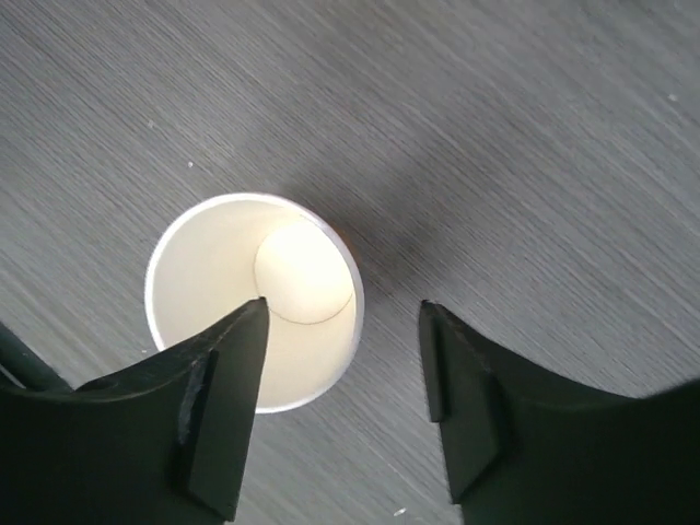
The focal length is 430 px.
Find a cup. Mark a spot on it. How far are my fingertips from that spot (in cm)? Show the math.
Where the fingertips would meet: pixel (343, 314), depth: about 14.9 cm
Cup: pixel (236, 248), depth: about 22.4 cm
Forward = object depth - fingertip depth = 22.4 - 14.9 = 7.5 cm
Right of the fingertips: about -5.7 cm
Down from the fingertips: about -2.5 cm
Total distance = sqrt(forward^2 + right^2 + down^2) = sqrt(7.5^2 + (-5.7)^2 + (-2.5)^2) = 9.7 cm
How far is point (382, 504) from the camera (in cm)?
26.9
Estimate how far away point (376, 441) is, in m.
0.264
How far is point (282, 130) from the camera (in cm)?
24.8
